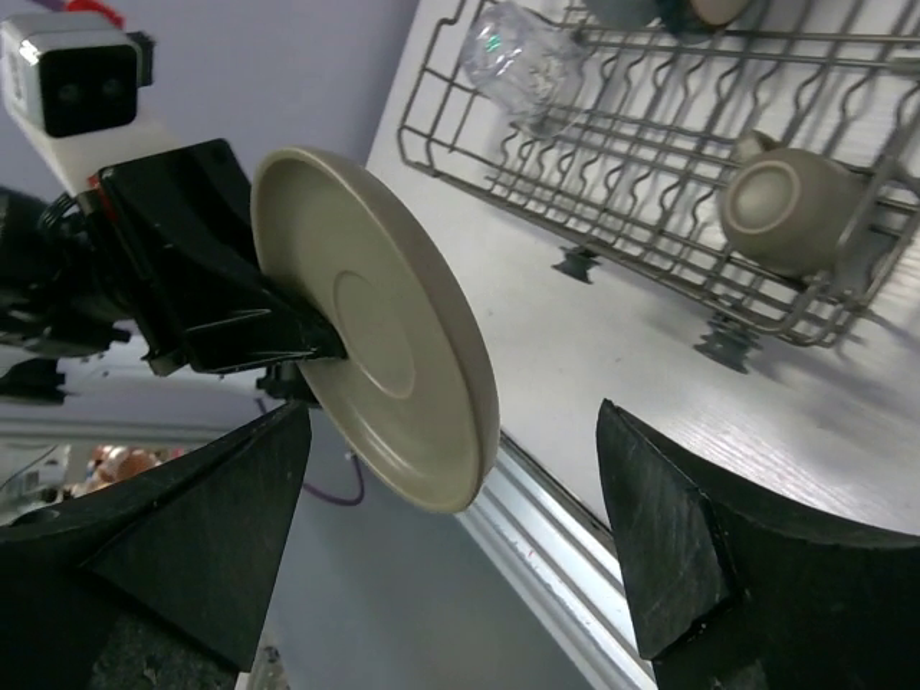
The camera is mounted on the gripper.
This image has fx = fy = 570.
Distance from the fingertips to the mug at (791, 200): 23.2 cm.
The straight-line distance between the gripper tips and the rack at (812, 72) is 34.5 cm.
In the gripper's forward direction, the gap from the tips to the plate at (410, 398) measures 4.2 cm.
